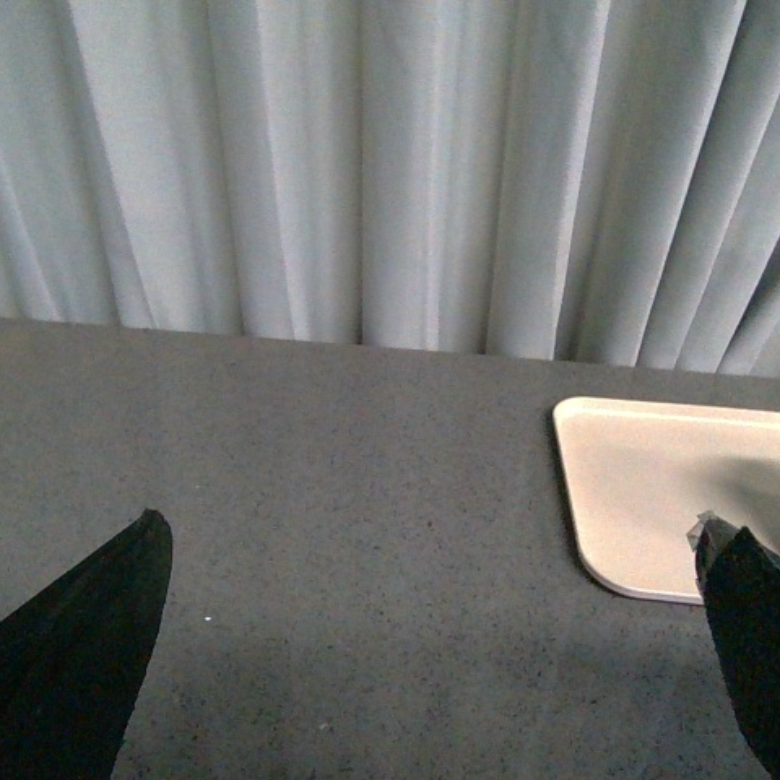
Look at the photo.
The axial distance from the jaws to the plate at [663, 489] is 30.8 centimeters.
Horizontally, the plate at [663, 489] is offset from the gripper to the right.
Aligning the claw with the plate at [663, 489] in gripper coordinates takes 21.2 centimeters right and 23.2 centimeters down.
